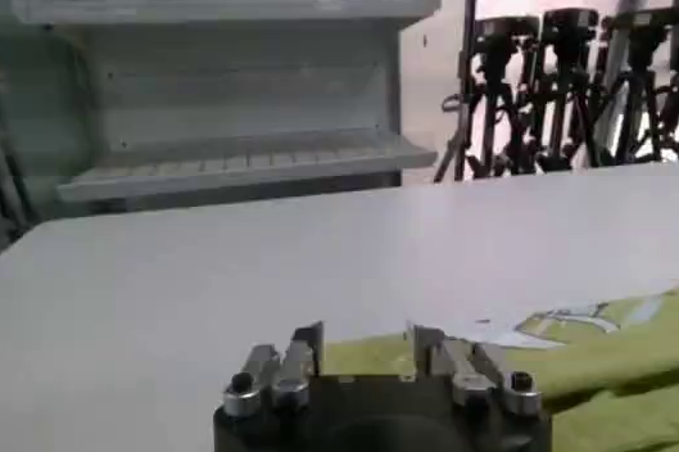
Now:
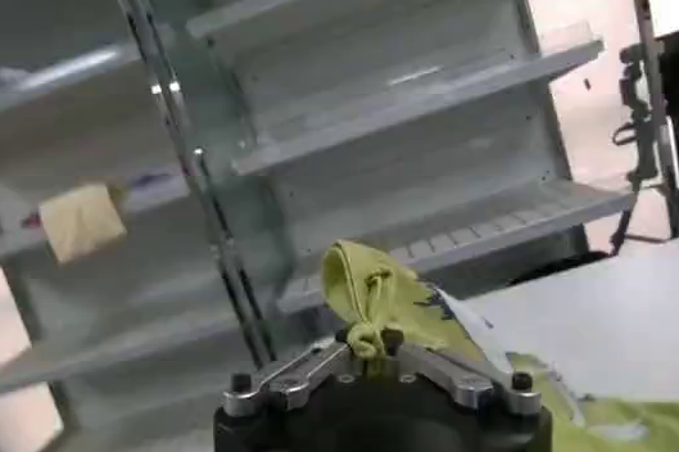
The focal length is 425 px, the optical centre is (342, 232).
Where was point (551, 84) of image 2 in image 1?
[400, 33]
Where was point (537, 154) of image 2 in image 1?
[374, 104]
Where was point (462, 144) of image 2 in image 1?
[308, 72]
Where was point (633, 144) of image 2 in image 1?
[456, 113]
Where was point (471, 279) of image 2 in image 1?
hidden
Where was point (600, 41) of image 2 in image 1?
out of view
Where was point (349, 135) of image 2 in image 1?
[170, 16]
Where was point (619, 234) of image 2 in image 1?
hidden
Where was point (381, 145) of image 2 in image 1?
[223, 49]
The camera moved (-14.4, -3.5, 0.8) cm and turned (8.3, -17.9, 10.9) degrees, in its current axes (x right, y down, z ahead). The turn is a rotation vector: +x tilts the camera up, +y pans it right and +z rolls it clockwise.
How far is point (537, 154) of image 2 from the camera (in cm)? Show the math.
Match in image 1: (374, 104)
Lens distortion: small
With the camera's turn undone = (374, 104) rotated by (-8.3, 17.9, -10.9) degrees = (490, 146)
Shift in x = 490 - 537 = -47 px
Pixels from centre = 490 - 342 = 148 px
Depth = (focal length * move right - pixels from centre * move ahead) / shift = (425 * (-14.4) - 148 * 0.8) / (-47) = (-6120 - 118.4) / (-47) = -6238.4 / (-47) = 132.7 cm
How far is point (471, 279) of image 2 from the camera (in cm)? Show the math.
Match in image 1: hidden, so can't triangulate
Depth by eye ≈ 138.7 cm
